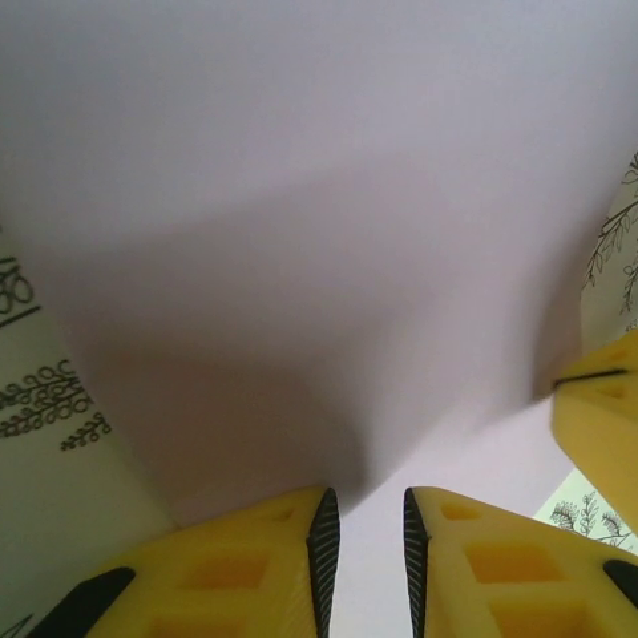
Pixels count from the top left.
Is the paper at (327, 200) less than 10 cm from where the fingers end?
yes

